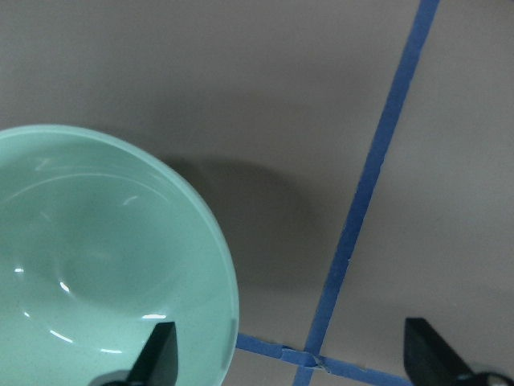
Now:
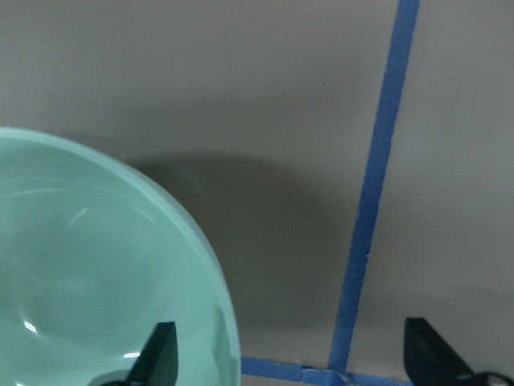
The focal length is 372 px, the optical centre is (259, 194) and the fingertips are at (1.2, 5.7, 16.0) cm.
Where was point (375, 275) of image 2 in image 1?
[355, 275]
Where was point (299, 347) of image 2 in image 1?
[282, 330]
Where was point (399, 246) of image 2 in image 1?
[380, 251]
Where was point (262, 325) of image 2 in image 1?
[251, 307]
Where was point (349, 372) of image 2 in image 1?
[322, 356]
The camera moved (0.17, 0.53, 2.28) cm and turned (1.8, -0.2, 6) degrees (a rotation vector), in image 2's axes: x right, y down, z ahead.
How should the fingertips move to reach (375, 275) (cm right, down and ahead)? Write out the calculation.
Same point in image 1: (355, 275)
Lens distortion: small
Without the rotation = (355, 275) rotated by (-1.8, 0.2, -6) degrees = (366, 277)
Parallax in x = 366 - 375 = -9 px, too small to triangulate
Estimated depth ≈ 18.5 cm
Right of the camera = (x - centre x) × depth / focal length = (375 - 259) × 18.5 / 372 = 5.8 cm
Down from the camera = (y - centre y) × depth / focal length = (275 - 194) × 18.5 / 372 = 4.0 cm
From the fingertips = (right, down, depth) - fingertips = (5.8, 4.0, 18.5) - (1.2, 5.7, 16.0) = (4.6, -1.7, 2.5) cm
Between the fingers? no
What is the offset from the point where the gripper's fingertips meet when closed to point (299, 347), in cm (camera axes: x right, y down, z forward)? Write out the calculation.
Same point in image 1: (282, 330)
Lens distortion: small
Without the rotation = (282, 330) rotated by (-1.8, 0.2, -6) degrees = (298, 340)
Parallax in y = 340 - 347 = -7 px, too small to triangulate
Estimated depth ≈ 19.1 cm
Right of the camera = (x - centre x) × depth / focal length = (299 - 259) × 19.1 / 372 = 2.1 cm
Down from the camera = (y - centre y) × depth / focal length = (347 - 194) × 19.1 / 372 = 7.9 cm
From the fingertips = (right, down, depth) - fingertips = (2.1, 7.9, 19.1) - (1.2, 5.7, 16.0) = (0.9, 2.2, 3.1) cm
Between the fingers? no
